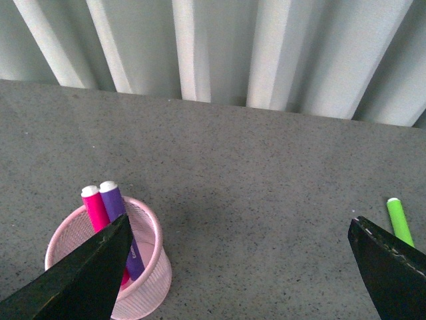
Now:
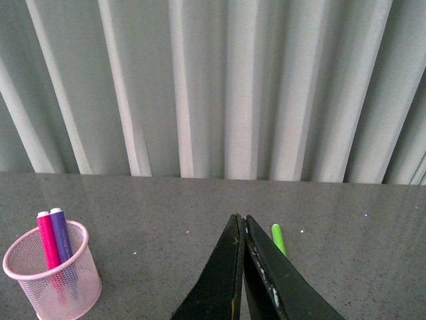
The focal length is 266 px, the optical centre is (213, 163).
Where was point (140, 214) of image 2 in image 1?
[204, 161]
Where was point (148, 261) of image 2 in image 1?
[226, 236]
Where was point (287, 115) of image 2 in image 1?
out of view
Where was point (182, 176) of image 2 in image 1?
[250, 105]
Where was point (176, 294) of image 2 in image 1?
[270, 292]
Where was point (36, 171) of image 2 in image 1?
[61, 84]
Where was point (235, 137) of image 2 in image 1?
[344, 59]
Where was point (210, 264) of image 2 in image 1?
on the gripper
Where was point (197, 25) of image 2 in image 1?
out of view
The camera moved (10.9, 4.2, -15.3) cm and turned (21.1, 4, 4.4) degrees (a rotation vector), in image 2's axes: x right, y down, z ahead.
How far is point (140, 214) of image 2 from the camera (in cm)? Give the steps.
Match in image 1: (204, 161)
Lens distortion: small
Without the rotation = (204, 161) rotated by (-21.1, -4, -4.4) degrees = (188, 265)
Shift in y = 265 - 214 = 51 px
Pixels from centre = 265 - 163 = 102 px
Depth = (focal length · move down - pixels from centre · move ahead) / shift = (266 · 4.2 - 102 · (-15.3)) / 51 = (1117.2 - (-1560.6)) / 51 = 2677.8 / 51 = 52.5 cm
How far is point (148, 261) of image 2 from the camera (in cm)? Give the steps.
Match in image 1: (226, 236)
Lens distortion: small
Without the rotation = (226, 236) rotated by (-21.1, -4, -4.4) degrees = (219, 358)
Shift in y = 358 - 261 = 97 px
Pixels from centre = 358 - 163 = 195 px
Depth = (focal length · move down - pixels from centre · move ahead) / shift = (266 · 4.2 - 195 · (-15.3)) / 97 = (1117.2 - (-2983.5)) / 97 = 4100.7 / 97 = 42.3 cm
